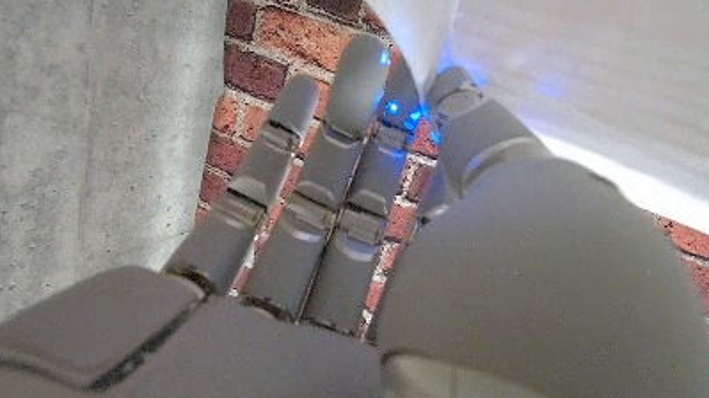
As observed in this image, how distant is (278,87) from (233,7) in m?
0.136

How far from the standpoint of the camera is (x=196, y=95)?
78.0 centimetres

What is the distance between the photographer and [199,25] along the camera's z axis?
73.6 centimetres

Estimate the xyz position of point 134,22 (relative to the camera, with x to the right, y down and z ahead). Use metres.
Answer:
(-0.323, -0.238, 0.605)

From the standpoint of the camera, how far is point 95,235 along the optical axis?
25.17 inches

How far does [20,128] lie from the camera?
19.37 inches

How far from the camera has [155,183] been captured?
2.425ft

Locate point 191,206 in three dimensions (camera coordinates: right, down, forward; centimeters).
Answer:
(-35.4, 1.8, 86.2)

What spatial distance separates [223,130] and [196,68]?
14.6 centimetres

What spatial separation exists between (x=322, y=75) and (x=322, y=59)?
0.071 ft

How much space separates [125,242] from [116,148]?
0.166 meters

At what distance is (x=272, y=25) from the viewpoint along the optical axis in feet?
2.108

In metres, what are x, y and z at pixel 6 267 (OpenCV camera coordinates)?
(-0.456, 0.084, 0.517)

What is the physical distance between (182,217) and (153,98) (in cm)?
25.4

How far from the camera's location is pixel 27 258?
0.542m

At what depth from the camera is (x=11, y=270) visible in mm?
525

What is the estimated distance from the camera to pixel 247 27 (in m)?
0.654

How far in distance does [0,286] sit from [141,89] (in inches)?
12.73
